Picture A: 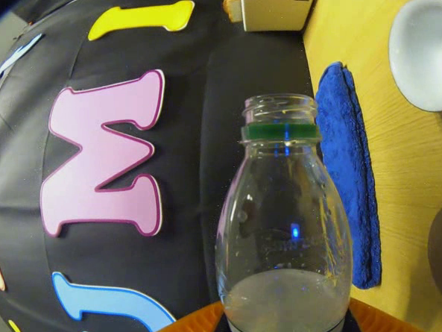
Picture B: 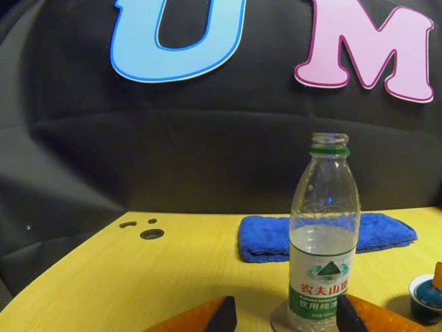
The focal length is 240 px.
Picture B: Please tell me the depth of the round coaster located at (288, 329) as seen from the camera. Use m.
The round coaster located at (288, 329) sits about 0.200 metres away.
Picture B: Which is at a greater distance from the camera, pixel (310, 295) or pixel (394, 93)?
pixel (394, 93)
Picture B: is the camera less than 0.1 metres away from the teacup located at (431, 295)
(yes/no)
no
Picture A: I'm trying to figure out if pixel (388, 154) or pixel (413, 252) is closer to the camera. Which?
Pixel (413, 252) is nearer the lens.
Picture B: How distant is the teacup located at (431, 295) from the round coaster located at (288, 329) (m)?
That's roughly 0.169 metres.
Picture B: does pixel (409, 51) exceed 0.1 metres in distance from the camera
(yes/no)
yes
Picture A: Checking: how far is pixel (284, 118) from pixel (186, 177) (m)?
Close to 0.355 metres.
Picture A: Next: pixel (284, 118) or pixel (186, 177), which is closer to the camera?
The closer one is pixel (284, 118).
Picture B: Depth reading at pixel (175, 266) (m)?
Looks like 0.361 metres.
